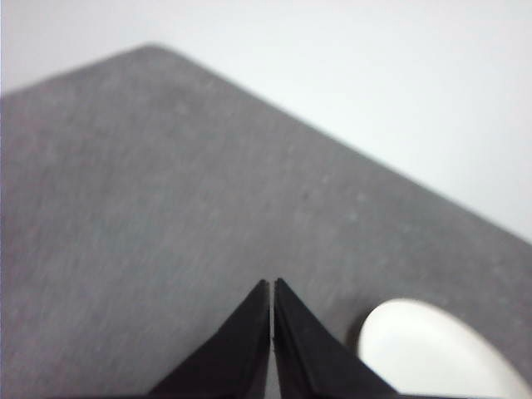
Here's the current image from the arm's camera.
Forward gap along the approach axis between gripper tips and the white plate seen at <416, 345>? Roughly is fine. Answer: ~18 centimeters
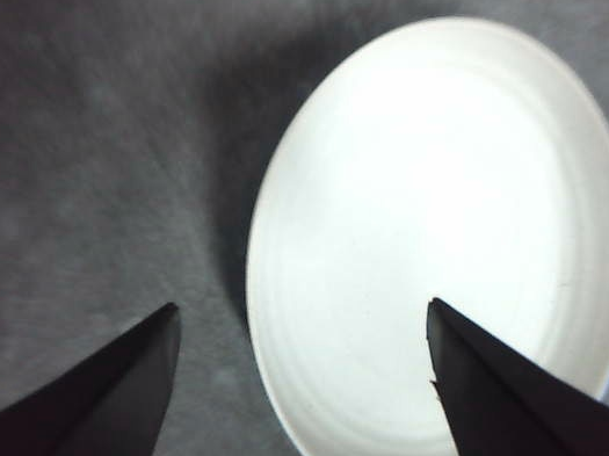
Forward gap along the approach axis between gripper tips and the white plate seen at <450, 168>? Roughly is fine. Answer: ~14 centimeters
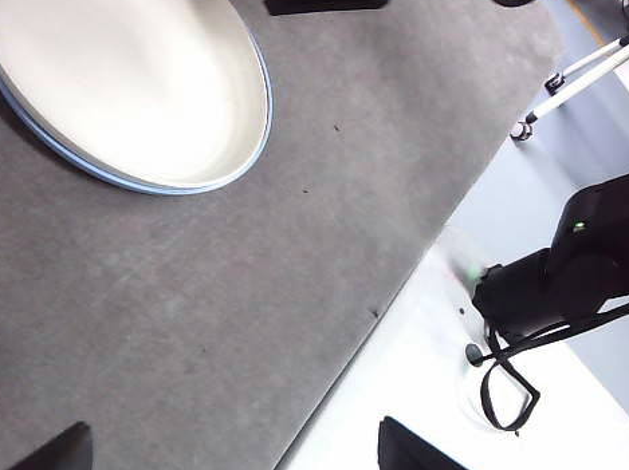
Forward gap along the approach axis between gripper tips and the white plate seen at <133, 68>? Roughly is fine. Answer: ~33 centimeters
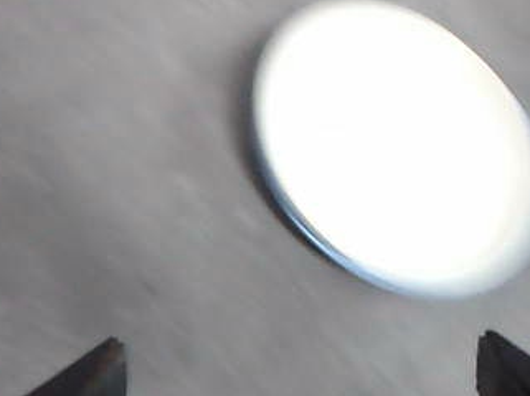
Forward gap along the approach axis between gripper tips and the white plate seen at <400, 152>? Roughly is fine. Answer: ~37 centimeters
